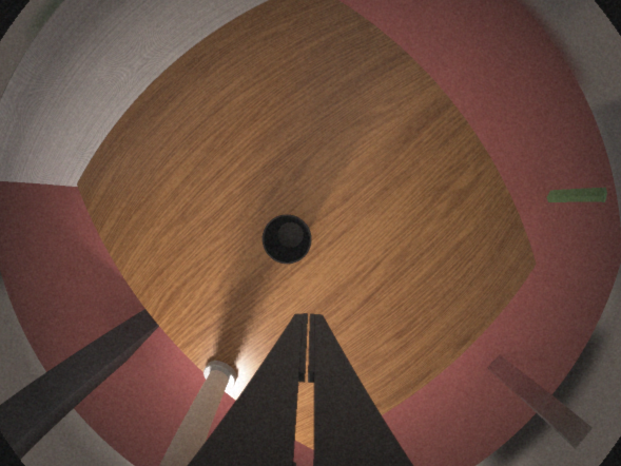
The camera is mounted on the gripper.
[request] How far from the camera would you say the cup located at (287, 238) is?
[reply] 46.8 cm
[request] Determine whether point (426, 52) is positioned farther from the camera than point (317, 207). Reply YES or NO.
[reply] YES
[request] How far from the camera would you say point (483, 271) is?
[reply] 48.8 cm
[request] Depth-wise, which is further back, point (526, 211) or point (380, 45)?
[reply] point (526, 211)
[request] Please tell me the depth of point (447, 370) as seen from the camera.
[reply] 126.8 cm
